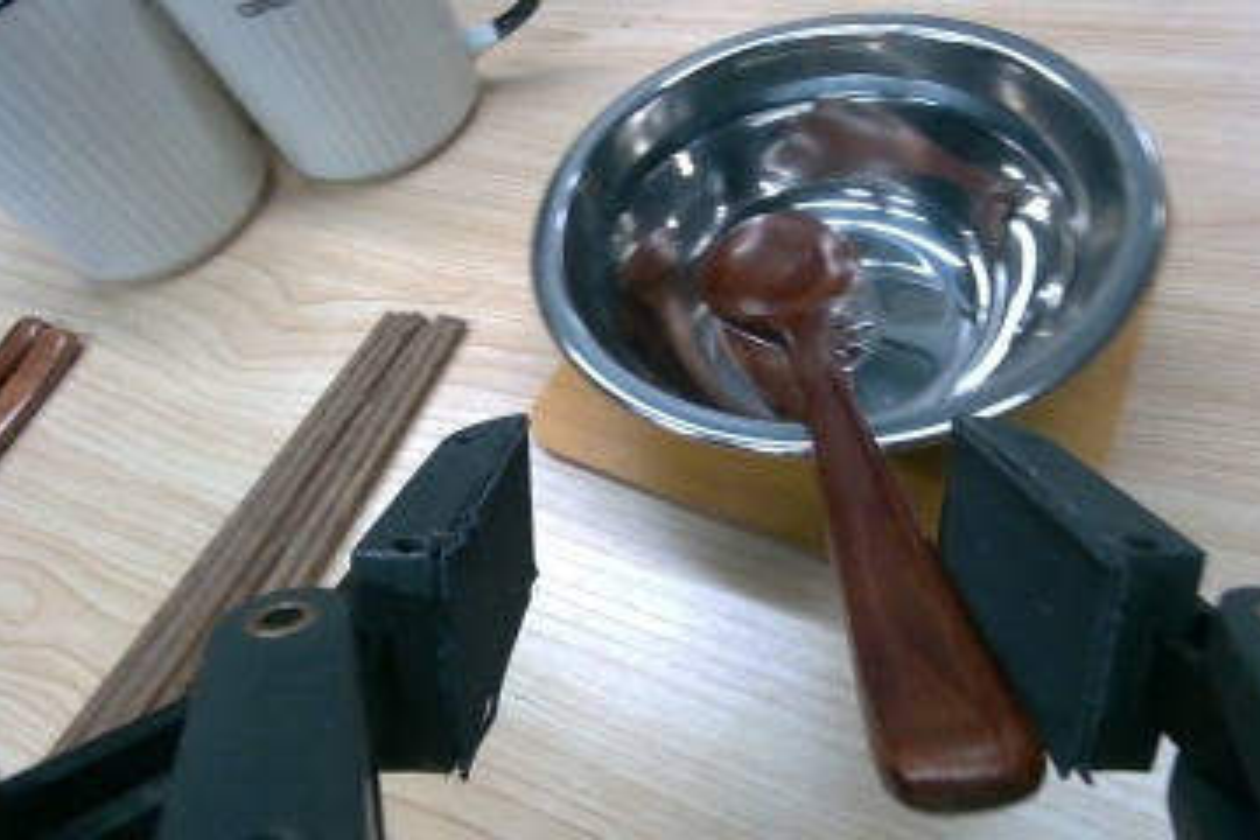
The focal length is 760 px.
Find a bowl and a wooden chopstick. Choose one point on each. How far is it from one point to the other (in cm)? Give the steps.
Bowl: at (915, 127), depth ≈ 20.4 cm
Wooden chopstick: at (274, 544), depth ≈ 20.6 cm
Difference across the image ≈ 20.6 cm
Depth difference = 20.6 - 20.4 = 0.2 cm
Distance = sqrt(difference across the image^2 + depth difference^2) = sqrt(20.6^2 + 0.2^2) = 20.6 cm
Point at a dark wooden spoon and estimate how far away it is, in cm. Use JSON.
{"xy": [761, 264], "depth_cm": 19.7}
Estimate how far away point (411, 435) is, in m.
0.22
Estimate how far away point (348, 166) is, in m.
0.28
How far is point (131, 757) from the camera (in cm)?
6.2
